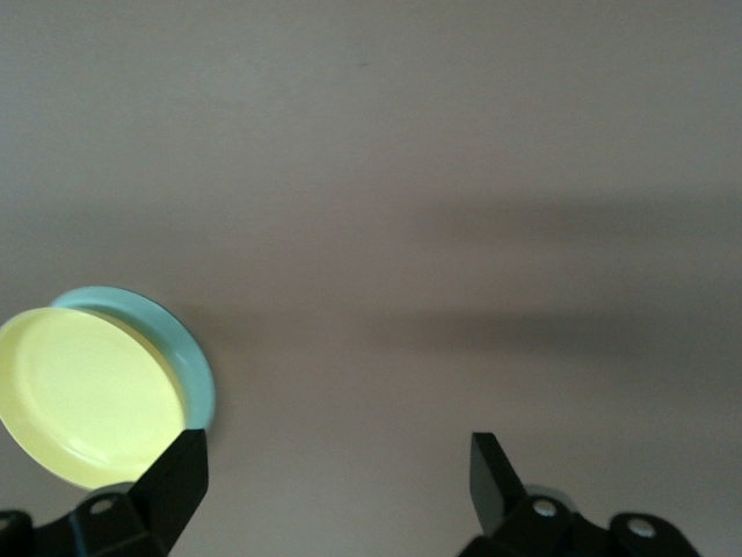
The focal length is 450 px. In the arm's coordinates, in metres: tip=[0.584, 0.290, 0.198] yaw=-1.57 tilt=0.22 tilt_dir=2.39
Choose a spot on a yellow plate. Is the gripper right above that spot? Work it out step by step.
Yellow plate: pixel (91, 400)
Going straight down, the gripper lands at: (396, 286)
Error right in the image ≈ -0.278 m
Error up in the image ≈ -0.111 m
Image right, in the arm's axes = (cos(yaw), sin(yaw)) = (cos(-1.57), sin(-1.57)) = (0.001, -1.000)
Image up, in the arm's axes = (-sin(yaw), cos(yaw)) = (1.000, 0.001)
Move = error right * image right + error up * image up = -0.278 * (0.001, -1.000) + (-0.111) * (1.000, 0.001) = (-0.111, 0.278) m
Goal = tip + move = (0.584, 0.290) + (-0.111, 0.278) = (0.473, 0.568) m
Distance to move = sqrt((-0.111)^2 + 0.278^2) = 0.299 m
Lined up (within 0.02 m)? 0.299 >= 0.02, so no
